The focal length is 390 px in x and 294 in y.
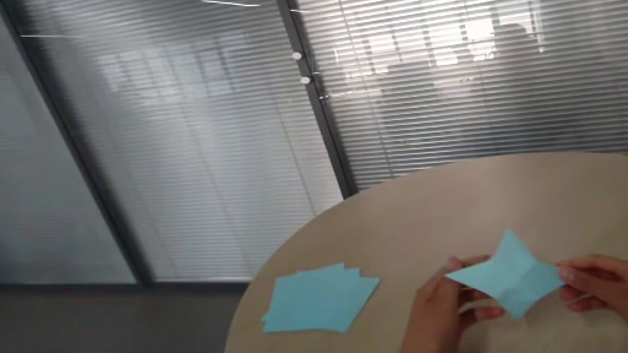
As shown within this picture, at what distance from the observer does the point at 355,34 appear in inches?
46.34

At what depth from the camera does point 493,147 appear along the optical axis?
1213 mm

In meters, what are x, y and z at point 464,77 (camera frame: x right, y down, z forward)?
(0.456, -0.395, 1.108)

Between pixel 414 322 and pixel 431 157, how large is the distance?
996mm

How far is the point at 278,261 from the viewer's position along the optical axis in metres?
0.742

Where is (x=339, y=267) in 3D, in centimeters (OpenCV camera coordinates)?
(4.6, 17.8, 66.7)

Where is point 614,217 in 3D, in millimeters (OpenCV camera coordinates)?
(478, 100, 573)

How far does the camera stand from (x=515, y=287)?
37.9 cm

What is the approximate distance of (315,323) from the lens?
567 millimetres

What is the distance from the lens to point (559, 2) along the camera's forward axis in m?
0.878

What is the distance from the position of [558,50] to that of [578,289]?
0.969 metres

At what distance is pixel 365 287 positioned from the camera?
59.9cm

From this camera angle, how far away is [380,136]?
137.2cm

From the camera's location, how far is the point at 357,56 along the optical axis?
120.7 centimetres
